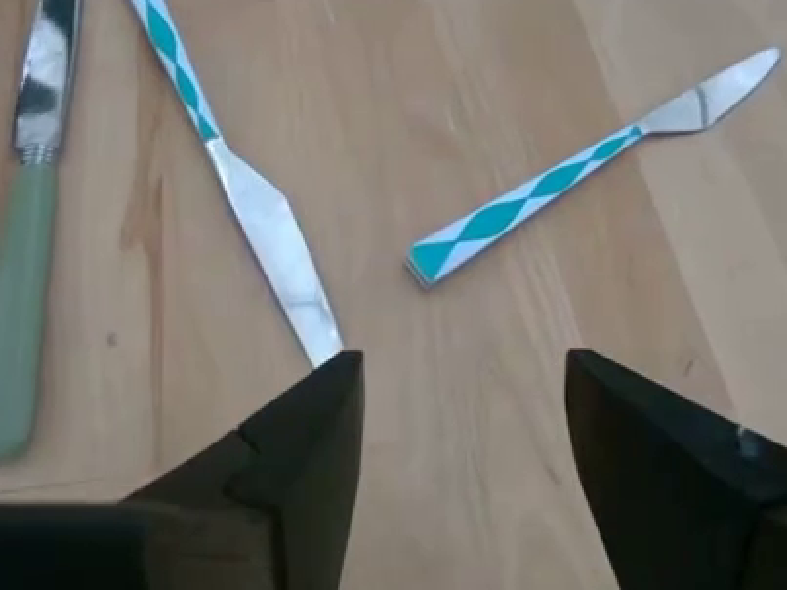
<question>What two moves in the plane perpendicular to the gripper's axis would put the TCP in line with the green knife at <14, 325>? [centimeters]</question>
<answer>Shift 12.6 cm to the left and 2.7 cm down.</answer>
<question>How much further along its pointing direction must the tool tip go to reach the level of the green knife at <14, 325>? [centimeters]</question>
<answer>Roughly 7.3 cm.</answer>
